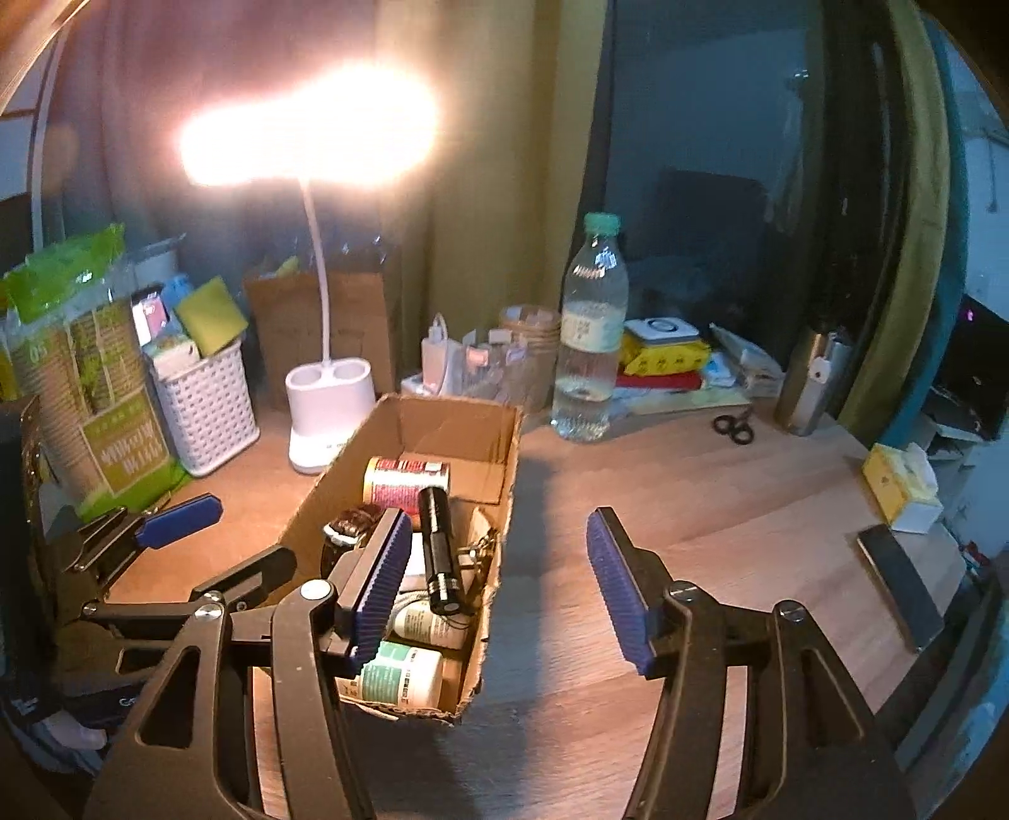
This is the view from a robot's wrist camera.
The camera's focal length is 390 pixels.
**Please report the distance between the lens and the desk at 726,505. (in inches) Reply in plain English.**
From where the picture was taken, the desk at 726,505 is about 13.0 in away.

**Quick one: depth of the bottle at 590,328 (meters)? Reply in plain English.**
Looking through the camera, the bottle at 590,328 is about 0.344 m away.

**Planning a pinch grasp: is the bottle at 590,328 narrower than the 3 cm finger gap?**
No

